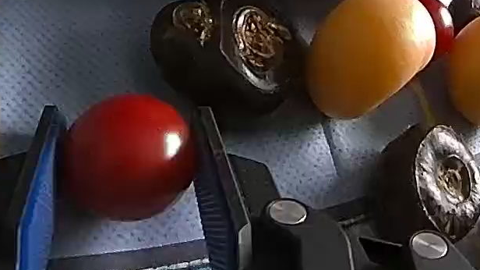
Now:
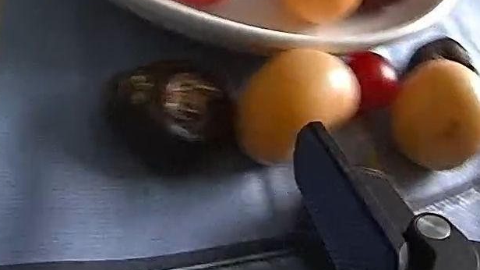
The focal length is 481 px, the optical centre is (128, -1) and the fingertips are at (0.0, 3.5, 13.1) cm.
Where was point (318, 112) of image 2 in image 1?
[407, 60]
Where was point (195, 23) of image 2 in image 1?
out of view
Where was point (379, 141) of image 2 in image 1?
[433, 95]
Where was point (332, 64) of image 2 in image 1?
[414, 6]
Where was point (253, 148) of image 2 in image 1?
[328, 98]
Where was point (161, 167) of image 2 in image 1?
[226, 121]
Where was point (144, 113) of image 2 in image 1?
[207, 56]
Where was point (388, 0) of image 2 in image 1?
out of view
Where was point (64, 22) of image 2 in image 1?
out of view
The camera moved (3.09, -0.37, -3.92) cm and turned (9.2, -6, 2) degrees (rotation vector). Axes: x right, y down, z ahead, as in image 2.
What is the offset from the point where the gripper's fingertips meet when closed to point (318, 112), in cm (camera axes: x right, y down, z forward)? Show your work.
Match in image 1: (407, 60)
Lens distortion: too large to triangulate
Depth by eye ≈ 14.8 cm
Right of the camera ≈ 6.3 cm
Down from the camera ≈ 3.8 cm
Offset = (right, down, depth) - fingertips = (6.3, 3.8, 14.8) - (0.0, 3.5, 13.1) = (6.3, 0.3, 1.7) cm
Would closing now pinch that exact spot? no
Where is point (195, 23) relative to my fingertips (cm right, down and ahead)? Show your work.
Match in image 1: out of view, so can't triangulate
Depth by eye ≈ 17.7 cm
Right of the camera = (x - centre x) * depth / focal length = (195 - 128) * 17.7 / 481 = 2.5 cm
Down from the camera = (y - centre y) * depth / focal length = (23 - (-1)) * 17.7 / 481 = 0.9 cm
Offset = (right, down, depth) - fingertips = (2.5, 0.9, 17.7) - (0.0, 3.5, 13.1) = (2.5, -2.6, 4.6) cm
Would closing now pinch that exact spot? no
